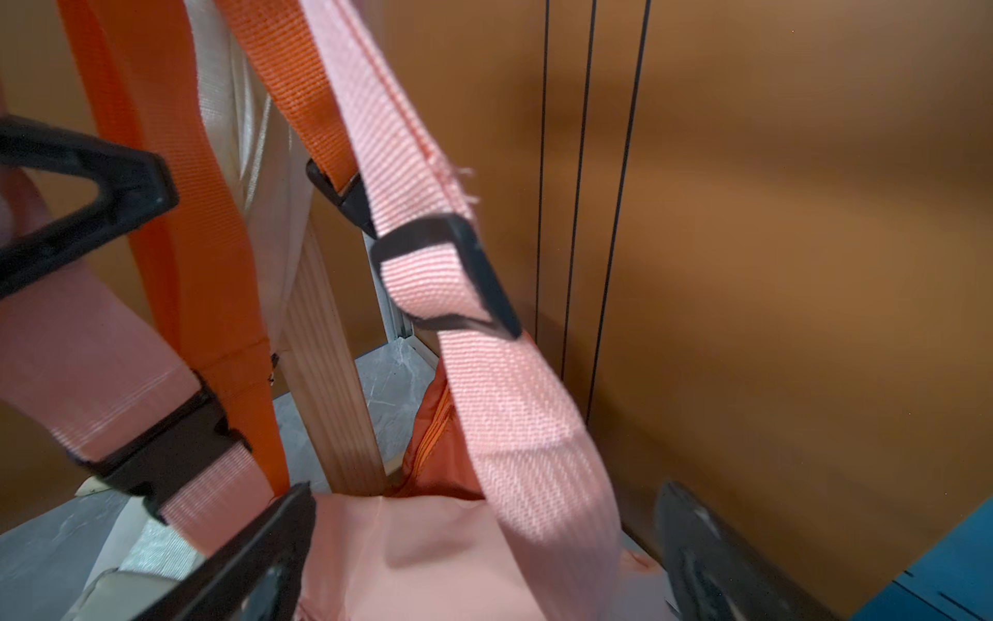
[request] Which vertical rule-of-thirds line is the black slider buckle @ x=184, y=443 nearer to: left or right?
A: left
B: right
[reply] A
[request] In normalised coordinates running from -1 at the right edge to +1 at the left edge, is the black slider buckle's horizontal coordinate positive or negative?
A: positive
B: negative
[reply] A
